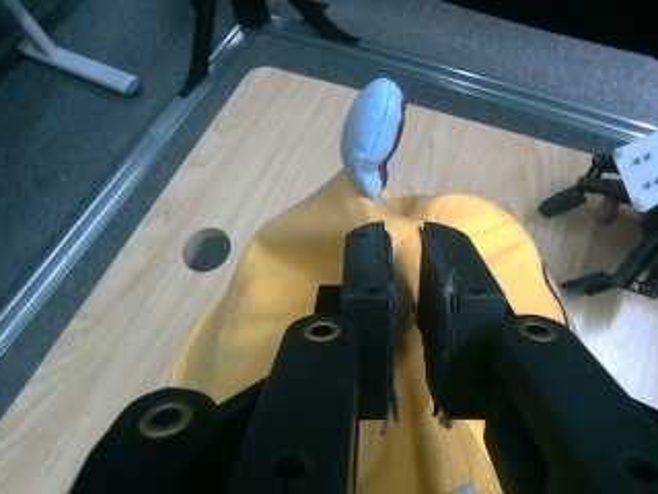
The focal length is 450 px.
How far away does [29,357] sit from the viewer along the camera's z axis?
3.540 ft

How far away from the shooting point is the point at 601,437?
0.161ft

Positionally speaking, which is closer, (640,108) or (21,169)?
(640,108)

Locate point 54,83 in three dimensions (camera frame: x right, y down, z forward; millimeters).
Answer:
(-861, -516, 1466)

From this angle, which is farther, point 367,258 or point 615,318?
point 615,318

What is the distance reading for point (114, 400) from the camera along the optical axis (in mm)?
406

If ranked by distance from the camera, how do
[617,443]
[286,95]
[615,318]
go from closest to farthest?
[617,443], [615,318], [286,95]

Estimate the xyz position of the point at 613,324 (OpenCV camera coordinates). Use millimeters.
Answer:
(251, 68, 373)

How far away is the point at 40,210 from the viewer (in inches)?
49.42

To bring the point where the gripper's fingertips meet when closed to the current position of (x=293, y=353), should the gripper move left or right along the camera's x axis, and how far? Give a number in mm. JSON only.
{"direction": "left", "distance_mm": 24}

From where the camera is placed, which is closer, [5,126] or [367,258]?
[367,258]

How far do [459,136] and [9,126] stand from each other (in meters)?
1.459

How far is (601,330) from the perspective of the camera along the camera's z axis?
1.221 feet

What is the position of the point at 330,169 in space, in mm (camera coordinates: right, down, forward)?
(2, -84, 486)

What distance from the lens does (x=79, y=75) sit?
55.79 inches

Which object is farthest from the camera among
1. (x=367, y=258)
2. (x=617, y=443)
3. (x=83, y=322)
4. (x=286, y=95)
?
(x=286, y=95)

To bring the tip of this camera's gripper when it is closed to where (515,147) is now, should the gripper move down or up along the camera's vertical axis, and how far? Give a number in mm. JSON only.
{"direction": "up", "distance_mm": 115}

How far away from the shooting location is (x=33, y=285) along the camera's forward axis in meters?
1.146

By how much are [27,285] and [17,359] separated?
0.580 feet

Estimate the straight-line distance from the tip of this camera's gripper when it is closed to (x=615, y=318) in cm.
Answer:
35.7

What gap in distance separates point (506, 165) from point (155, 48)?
1.385m

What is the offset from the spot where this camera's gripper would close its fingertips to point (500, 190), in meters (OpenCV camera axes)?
(0.158, -0.066, 0.333)

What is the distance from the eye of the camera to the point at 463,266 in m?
0.086

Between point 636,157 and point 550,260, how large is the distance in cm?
12.9

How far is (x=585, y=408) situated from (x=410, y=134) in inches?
18.26

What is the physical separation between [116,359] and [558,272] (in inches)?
16.36

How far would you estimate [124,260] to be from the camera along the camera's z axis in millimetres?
469
